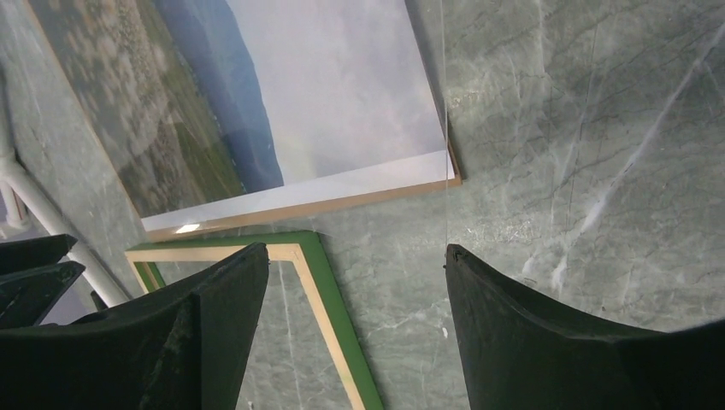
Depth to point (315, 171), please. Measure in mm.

Roughly 254 mm

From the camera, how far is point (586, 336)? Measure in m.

Roughly 0.055 m

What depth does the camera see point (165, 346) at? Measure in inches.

Roughly 3.0 in

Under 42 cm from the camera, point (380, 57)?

Yes

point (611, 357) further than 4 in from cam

No

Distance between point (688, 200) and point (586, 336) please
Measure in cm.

Roughly 14.3 cm

